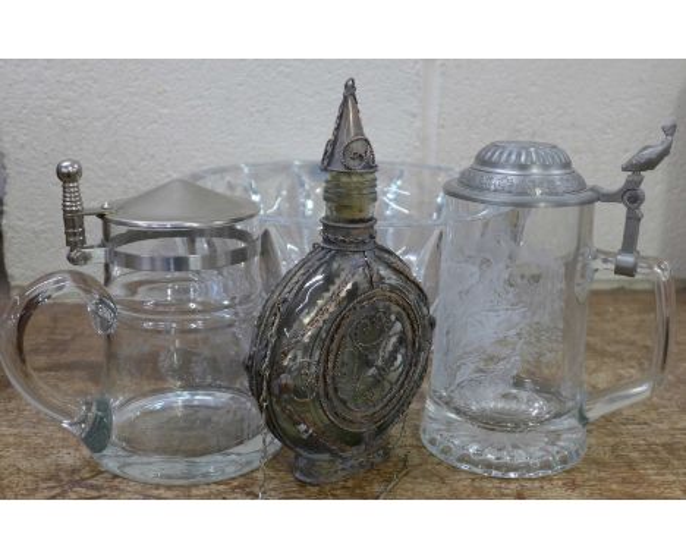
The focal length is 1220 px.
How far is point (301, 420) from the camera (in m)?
0.58
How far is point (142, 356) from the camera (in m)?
0.62
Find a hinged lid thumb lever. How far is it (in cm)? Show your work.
Position in the image: (636, 198)
Opposite edges: (616, 273), (663, 126)
Size in pixels = sqrt((663 - 616)^2 + (273 - 126)^2) = 154 px
Actual size ≈ 7.8 cm
Depth = focal length * actual size / size in pixels = 1220 * 7.8 / 154 = 61.8 cm
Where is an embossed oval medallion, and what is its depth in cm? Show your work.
Position in the image: (370, 361)
Opposite edges: (352, 428), (387, 289)
Size in pixels = sqrt((387 - 352)^2 + (428 - 289)^2) = 143 px
Actual size ≈ 7.1 cm
Depth = focal length * actual size / size in pixels = 1220 * 7.1 / 143 = 60.6 cm
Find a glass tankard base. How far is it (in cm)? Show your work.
Position in the image: (186, 437)
Opposite edges: (94, 455), (270, 434)
Size in pixels = sqrt((270 - 94)^2 + (455 - 434)^2) = 177 px
Actual size ≈ 9.1 cm
Depth = focal length * actual size / size in pixels = 1220 * 9.1 / 177 = 62.7 cm
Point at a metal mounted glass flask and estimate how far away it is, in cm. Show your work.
Position in the image: (342, 326)
Opposite edges: (327, 481), (353, 82)
Size in pixels = sqrt((353 - 327)^2 + (481 - 82)^2) = 400 px
Actual size ≈ 19.3 cm
Depth = focal length * actual size / size in pixels = 1220 * 19.3 / 400 = 58.9 cm
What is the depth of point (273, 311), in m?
0.58
